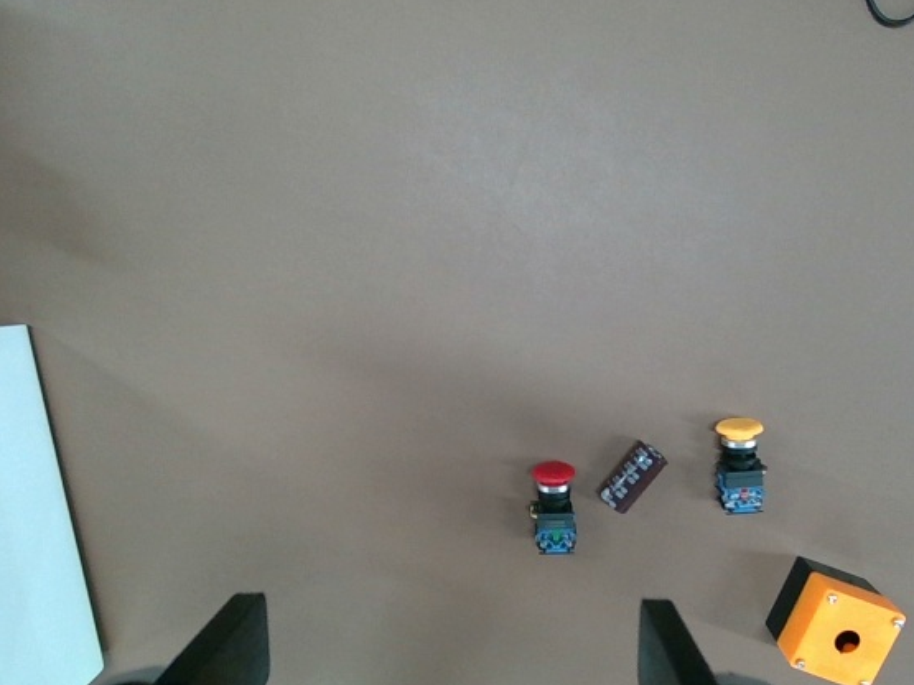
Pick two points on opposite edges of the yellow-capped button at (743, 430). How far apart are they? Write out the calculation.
Real size ≈ 3.8 cm
Opposite edges: (715, 430), (763, 430)
Size in pixels = 763 − 715 = 48 px
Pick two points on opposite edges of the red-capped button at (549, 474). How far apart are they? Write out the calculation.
Real size ≈ 3.7 cm
Opposite edges: (532, 474), (575, 474)
Size in pixels = 575 − 532 = 43 px
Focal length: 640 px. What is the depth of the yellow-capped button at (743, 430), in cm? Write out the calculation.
Depth = focal length × real size ÷ size in pixels = 640 × 3.8 ÷ 48 = 50.7 cm
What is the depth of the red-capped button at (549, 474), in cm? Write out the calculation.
Depth = focal length × real size ÷ size in pixels = 640 × 3.7 ÷ 43 = 55.1 cm
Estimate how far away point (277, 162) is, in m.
0.545
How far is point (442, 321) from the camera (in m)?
0.564
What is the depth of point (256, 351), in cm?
57.8
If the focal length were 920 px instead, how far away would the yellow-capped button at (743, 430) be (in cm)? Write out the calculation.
Depth = focal length × real size ÷ size in pixels = 920 × 3.8 ÷ 48 = 72.8 cm
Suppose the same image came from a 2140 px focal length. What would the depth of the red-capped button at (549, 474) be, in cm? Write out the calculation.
Depth = focal length × real size ÷ size in pixels = 2140 × 3.7 ÷ 43 = 184.1 cm
